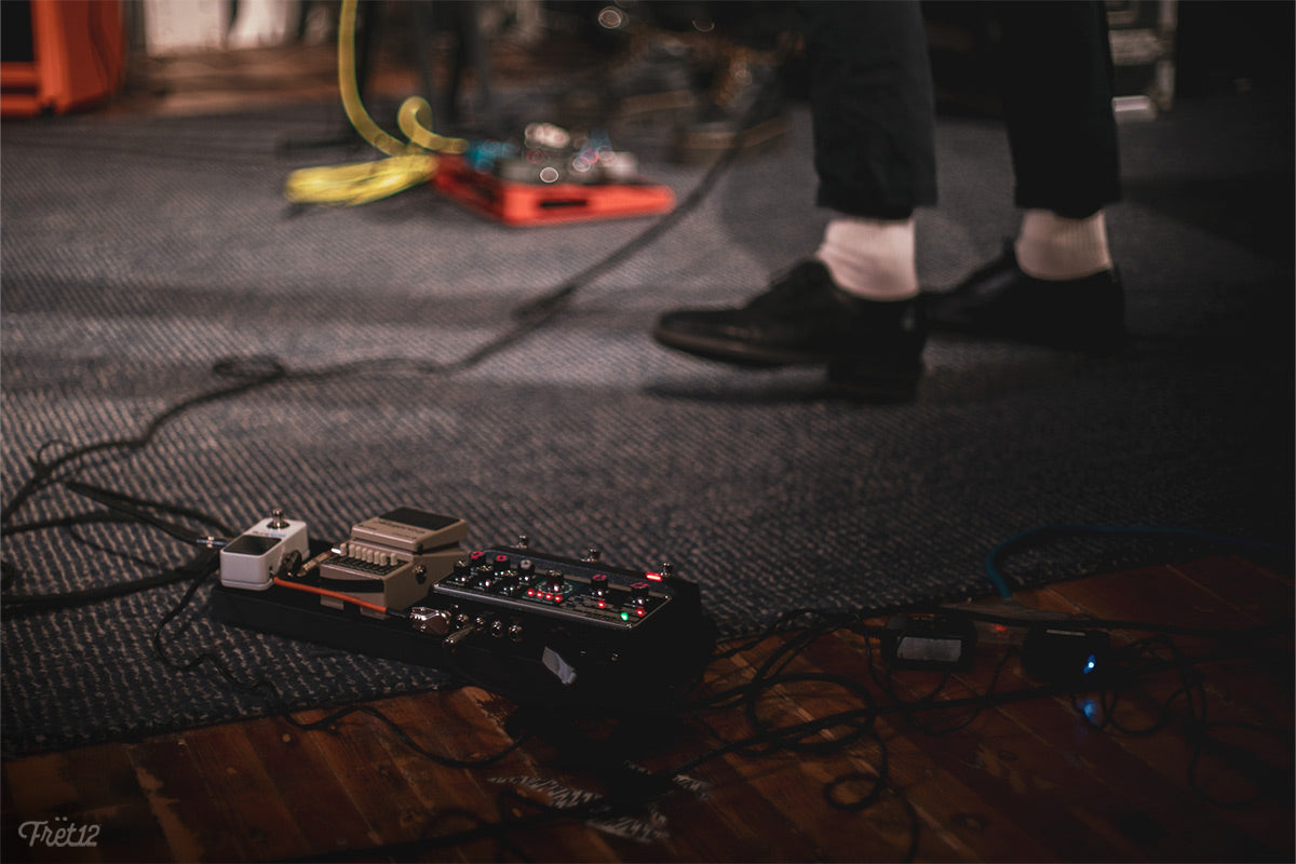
Q1. Quick check: width of the black dress shoe @ [811, 333]?
A1. ~0.11 meters

Q2. Quick check: width of the white pedal @ [261, 552]?
A2. ~0.05 meters

Q3. which is deeper the black dress shoe @ [811, 333] or the orange object @ [549, 197]
A3. the orange object

Q4. Between the white sock @ [1062, 245] and the white pedal @ [261, 552], which is nearer the lens?
A4. the white pedal

Q5. Measure the black dress shoe @ [811, 333] for me, longest side.
A5. ~0.27 meters

